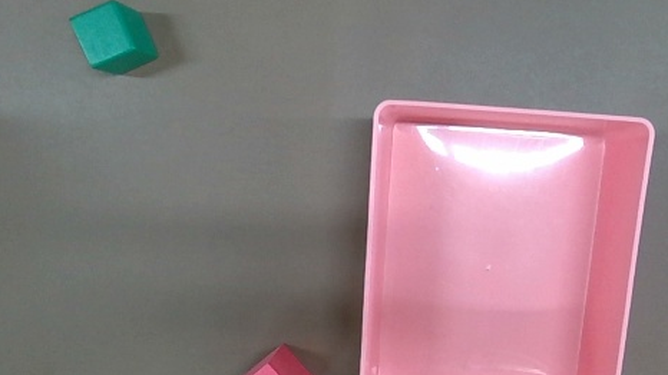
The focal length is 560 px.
In the image, the pink rectangular plastic bin near 502,234 is, relative to the green cube near 113,35, on the right.
In image terms, the vertical direction the green cube near 113,35 must move to reach the pink rectangular plastic bin near 502,234 is down.
